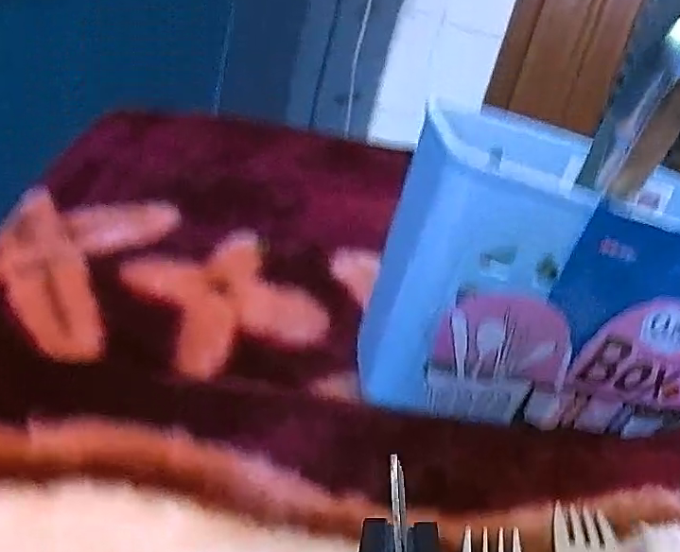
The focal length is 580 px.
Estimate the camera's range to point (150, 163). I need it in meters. Approximately 0.384 m.
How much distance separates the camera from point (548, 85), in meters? Roughly 1.412 m from the viewpoint.
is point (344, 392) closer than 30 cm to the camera yes
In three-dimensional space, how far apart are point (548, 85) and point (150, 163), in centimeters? About 129.4 cm apart.
